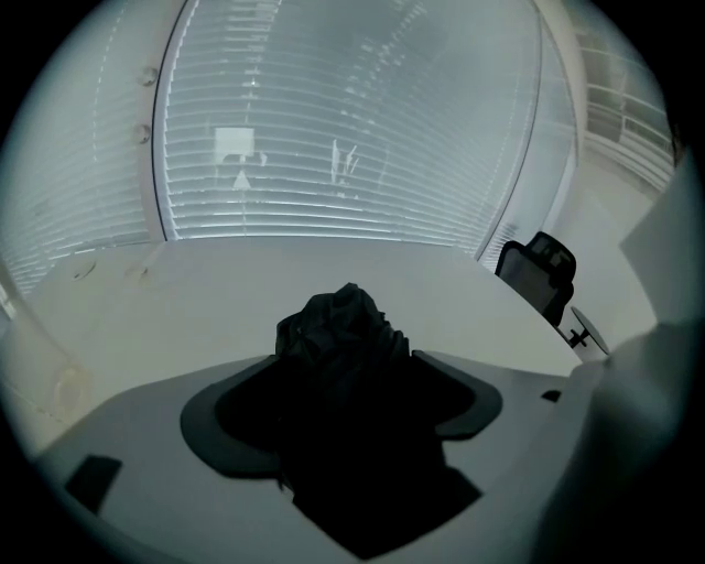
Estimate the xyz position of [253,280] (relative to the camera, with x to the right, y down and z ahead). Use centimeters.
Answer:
(-13.9, 0.1, 21.5)

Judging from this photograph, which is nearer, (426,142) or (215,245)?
(215,245)

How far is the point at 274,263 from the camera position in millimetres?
254

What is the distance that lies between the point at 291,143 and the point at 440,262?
1.397 feet

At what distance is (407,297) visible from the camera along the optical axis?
0.26 metres

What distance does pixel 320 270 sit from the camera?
267 millimetres

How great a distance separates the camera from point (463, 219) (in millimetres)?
511

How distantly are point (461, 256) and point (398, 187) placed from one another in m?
0.33

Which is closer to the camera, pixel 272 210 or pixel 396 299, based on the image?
pixel 396 299

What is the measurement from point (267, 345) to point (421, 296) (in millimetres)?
241

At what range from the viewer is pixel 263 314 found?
0.584 feet

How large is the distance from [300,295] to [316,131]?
27.9 centimetres

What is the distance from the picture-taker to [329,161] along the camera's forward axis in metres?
0.27

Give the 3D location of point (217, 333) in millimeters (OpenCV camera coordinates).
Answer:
(-141, 57, 142)

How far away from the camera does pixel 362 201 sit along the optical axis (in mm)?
351

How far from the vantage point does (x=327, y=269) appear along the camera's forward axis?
0.901 feet

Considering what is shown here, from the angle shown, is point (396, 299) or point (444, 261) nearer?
point (396, 299)
